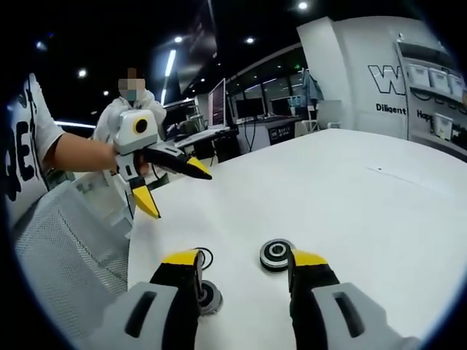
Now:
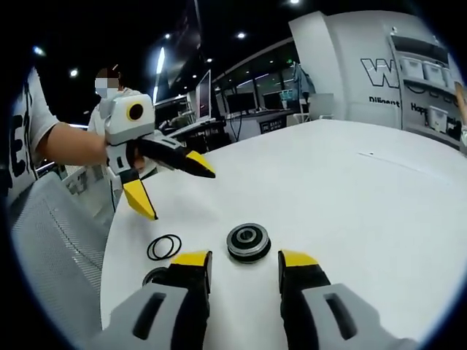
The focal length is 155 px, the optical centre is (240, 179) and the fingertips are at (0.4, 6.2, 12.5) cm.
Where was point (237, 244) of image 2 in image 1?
[269, 258]
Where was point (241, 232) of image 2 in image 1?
[271, 247]
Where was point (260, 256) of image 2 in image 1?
[285, 267]
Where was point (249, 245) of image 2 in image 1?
[280, 258]
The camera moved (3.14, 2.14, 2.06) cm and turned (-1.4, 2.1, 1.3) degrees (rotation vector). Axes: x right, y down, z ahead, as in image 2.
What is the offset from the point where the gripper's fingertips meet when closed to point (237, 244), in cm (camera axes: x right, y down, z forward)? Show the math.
Match in image 1: (269, 258)
Lens distortion: too large to triangulate
Estimated depth ~ 13.8 cm
Right of the camera ~ -0.2 cm
Down from the camera ~ 6.2 cm
From the fingertips = (right, down, depth) - fingertips = (-0.2, 6.2, 13.8) - (0.4, 6.2, 12.5) = (-0.6, 0.0, 1.3) cm
Would the fingertips close on that exact spot? maybe
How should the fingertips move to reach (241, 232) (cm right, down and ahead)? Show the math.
Match in image 1: (271, 247)
Lens distortion: too large to triangulate
Estimated depth ~ 14.9 cm
Right of the camera ~ 0.1 cm
Down from the camera ~ 5.3 cm
From the fingertips = (right, down, depth) - fingertips = (0.1, 5.3, 14.9) - (0.4, 6.2, 12.5) = (-0.3, -0.9, 2.4) cm
Would the fingertips close on that exact spot? no
